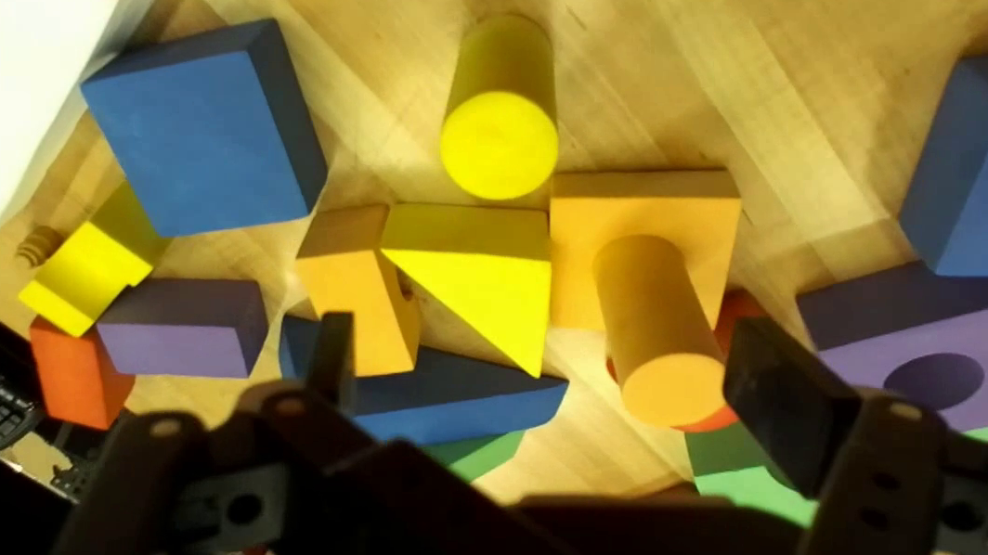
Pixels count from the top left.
Sliding the purple block near column 181, row 350 straight sideways out of the frame, which way is the shorter trip, left or right?
left
Counting pixel columns from the left edge, does the yellow triangular block near column 495, row 293 sit in a lower-numbered column than the purple block near column 181, row 350?
no
In a list sorted by decreasing x-coordinate, would an object exactly at the image centre come before or after the orange cylinder near column 674, row 387?
after
A person stands across from the camera looking straight at it. To that person, is the blue square block near column 202, row 141 on the left or right side of the yellow triangular block near column 495, row 293?
right
